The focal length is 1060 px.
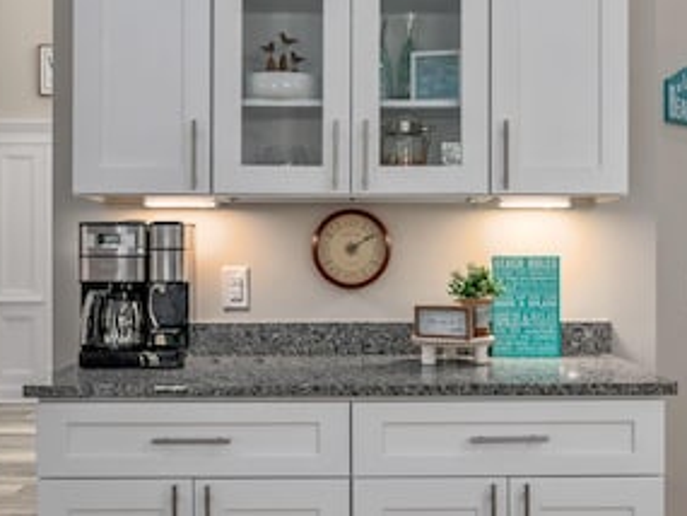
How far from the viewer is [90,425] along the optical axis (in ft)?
8.34

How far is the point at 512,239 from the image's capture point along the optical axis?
3.22 metres

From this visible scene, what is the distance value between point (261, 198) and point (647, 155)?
118 centimetres

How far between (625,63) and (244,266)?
1.25m

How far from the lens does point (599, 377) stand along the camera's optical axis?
104 inches

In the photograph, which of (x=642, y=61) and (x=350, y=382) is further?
(x=642, y=61)

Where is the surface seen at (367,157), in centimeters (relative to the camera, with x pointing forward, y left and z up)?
(288, -7, 27)

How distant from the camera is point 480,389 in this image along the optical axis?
255 centimetres

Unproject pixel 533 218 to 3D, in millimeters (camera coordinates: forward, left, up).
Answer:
(3231, -583, 121)

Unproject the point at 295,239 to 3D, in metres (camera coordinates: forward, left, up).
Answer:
(3.21, 0.15, 0.05)

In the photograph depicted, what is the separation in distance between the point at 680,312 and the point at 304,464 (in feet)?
4.72

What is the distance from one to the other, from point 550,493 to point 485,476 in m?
0.16

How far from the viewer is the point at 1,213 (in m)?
8.66

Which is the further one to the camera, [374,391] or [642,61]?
[642,61]

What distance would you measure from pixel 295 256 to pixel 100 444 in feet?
3.03

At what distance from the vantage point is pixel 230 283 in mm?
3208

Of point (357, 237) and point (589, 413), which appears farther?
point (357, 237)

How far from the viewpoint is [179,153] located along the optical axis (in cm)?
286

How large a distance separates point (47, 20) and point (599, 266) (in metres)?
6.76

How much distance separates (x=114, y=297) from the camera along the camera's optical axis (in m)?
2.89

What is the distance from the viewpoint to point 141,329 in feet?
9.56
